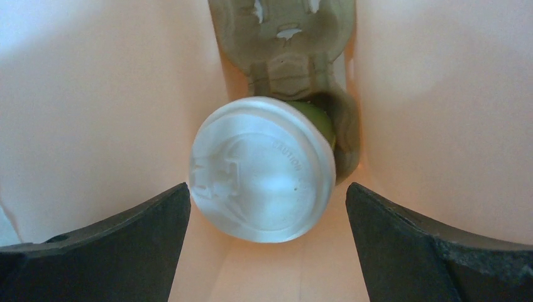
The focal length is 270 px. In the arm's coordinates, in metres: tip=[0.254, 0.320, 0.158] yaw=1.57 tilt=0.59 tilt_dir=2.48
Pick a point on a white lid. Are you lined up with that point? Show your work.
White lid: pixel (261, 169)
Spot straight below the gripper: (267, 187)
Offset right in the picture ≈ -0.005 m
Offset up in the picture ≈ 0.015 m
Picture right, in the arm's axes = (cos(yaw), sin(yaw)) = (cos(1.57), sin(1.57)) = (0.001, 1.000)
Picture up, in the arm's axes = (-sin(yaw), cos(yaw)) = (-1.000, 0.001)
Move = offset right × picture right + offset up × picture up = -0.005 × (0.001, 1.000) + 0.015 × (-1.000, 0.001) = (-0.015, -0.005) m
Target = tip + move = (0.254, 0.320) + (-0.015, -0.005) = (0.239, 0.315) m
Distance to move = √((-0.015)² + (-0.005)²) = 0.016 m
Lined up (within 0.02 m)? 0.016 < 0.02, so yes
